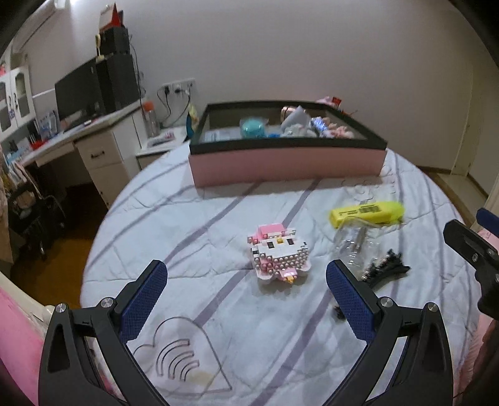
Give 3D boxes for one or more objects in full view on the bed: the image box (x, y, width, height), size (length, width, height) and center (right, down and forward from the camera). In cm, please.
- pink white block toy: [247, 224, 64, 60]; [5.0, 4.2, 2.2]; [2.2, 4.0, 14.4] cm

